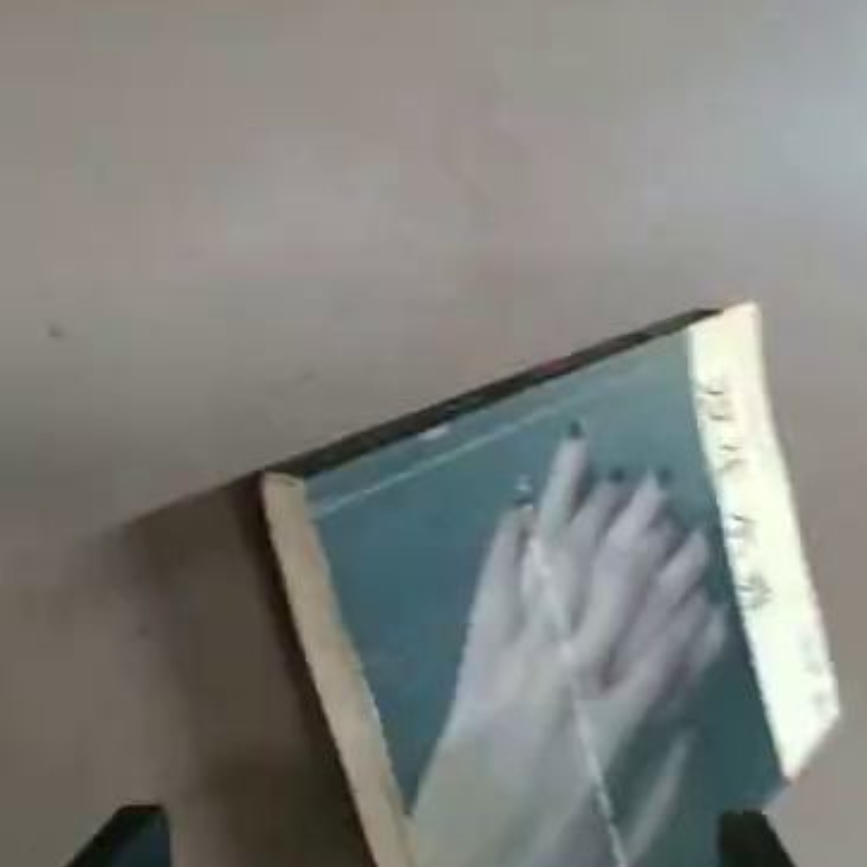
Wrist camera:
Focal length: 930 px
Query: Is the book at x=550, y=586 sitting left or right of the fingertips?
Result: right
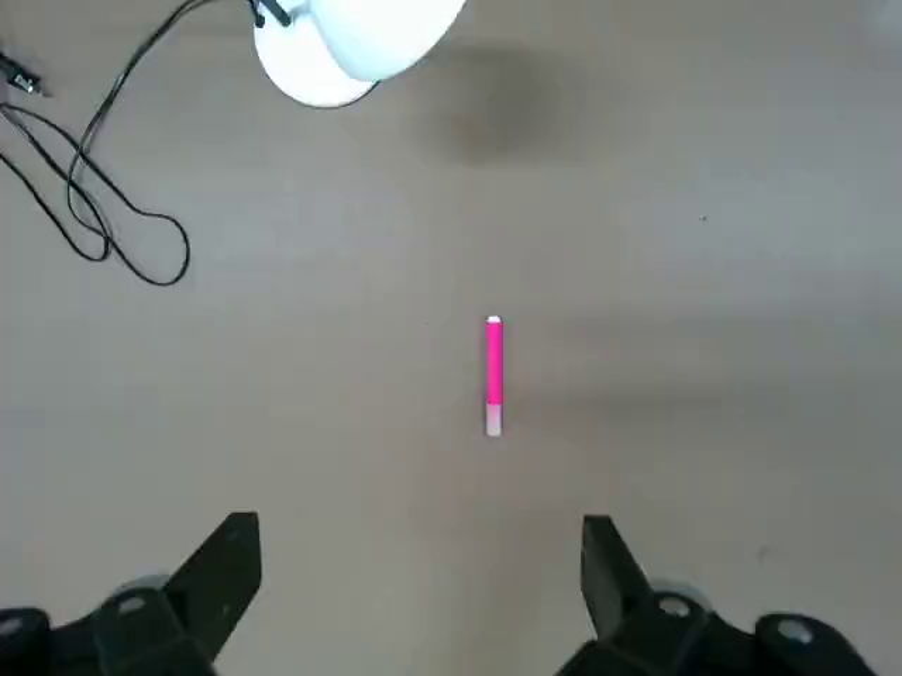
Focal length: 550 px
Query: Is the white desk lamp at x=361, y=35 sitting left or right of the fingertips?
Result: left
